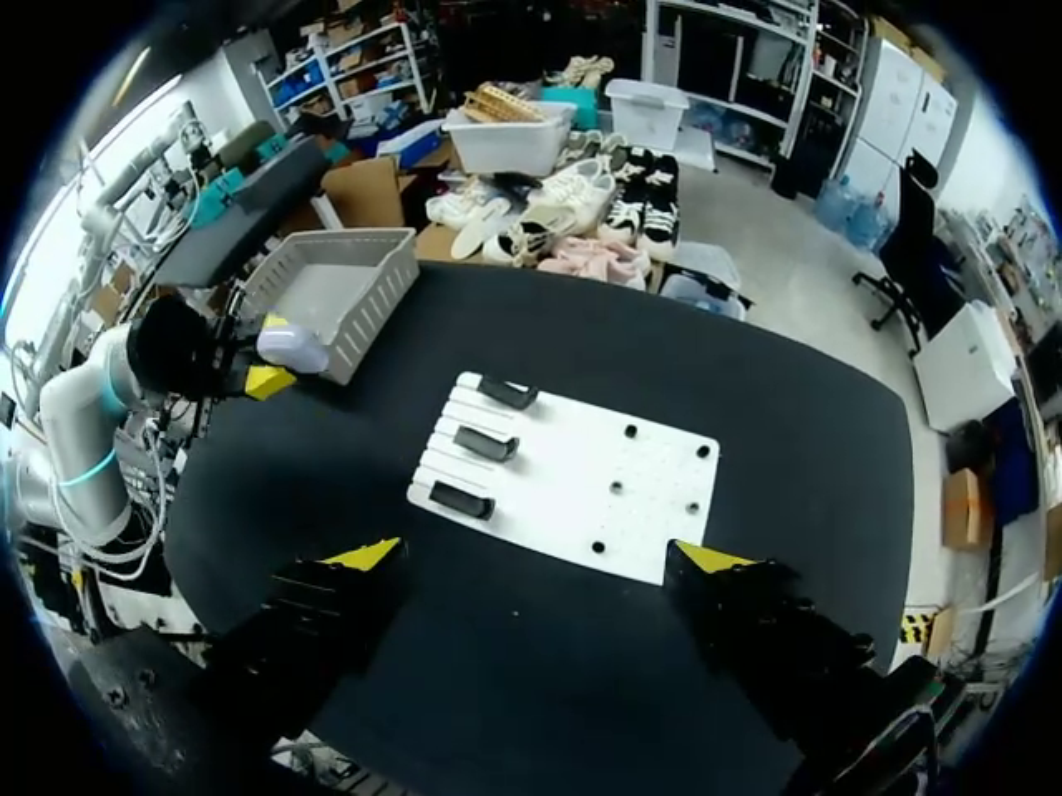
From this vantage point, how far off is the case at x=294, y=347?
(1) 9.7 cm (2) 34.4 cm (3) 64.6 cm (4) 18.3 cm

4

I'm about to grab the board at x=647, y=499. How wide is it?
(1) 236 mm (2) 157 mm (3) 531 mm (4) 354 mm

2

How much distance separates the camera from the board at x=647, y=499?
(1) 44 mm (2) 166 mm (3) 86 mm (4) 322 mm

4

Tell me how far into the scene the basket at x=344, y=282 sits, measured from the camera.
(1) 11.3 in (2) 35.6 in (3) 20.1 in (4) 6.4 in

3

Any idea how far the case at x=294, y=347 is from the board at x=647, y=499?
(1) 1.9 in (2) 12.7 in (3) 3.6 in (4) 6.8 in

2

